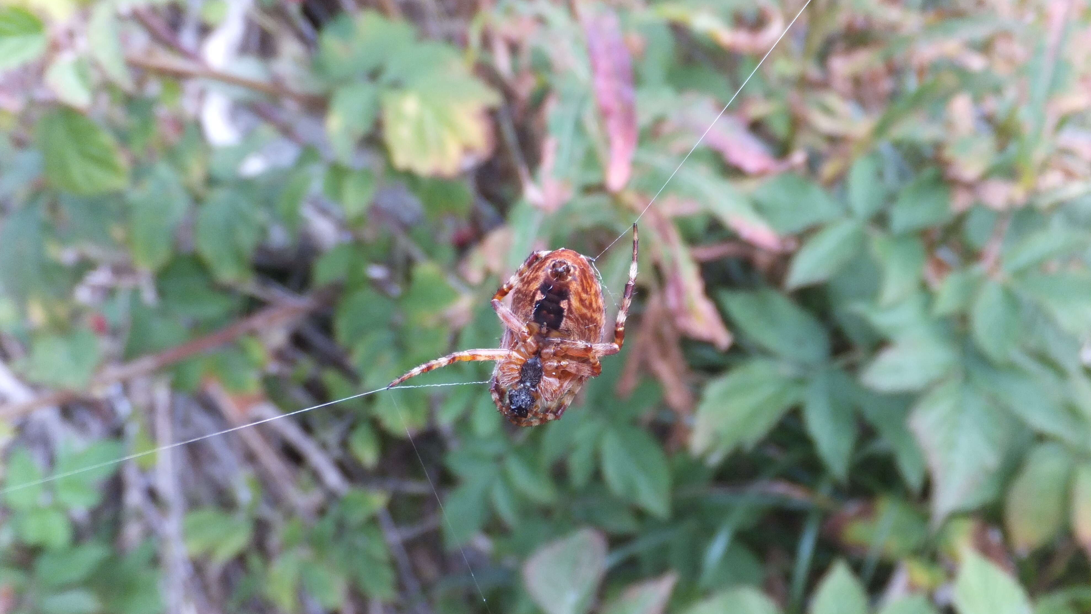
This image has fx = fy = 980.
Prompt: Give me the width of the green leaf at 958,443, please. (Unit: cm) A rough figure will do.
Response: 3 cm

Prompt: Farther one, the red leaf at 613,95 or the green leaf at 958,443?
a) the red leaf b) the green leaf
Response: b

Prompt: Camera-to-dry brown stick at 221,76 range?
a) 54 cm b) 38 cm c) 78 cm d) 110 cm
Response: b

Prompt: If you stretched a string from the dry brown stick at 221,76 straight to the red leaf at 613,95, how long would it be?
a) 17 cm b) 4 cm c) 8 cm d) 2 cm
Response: a

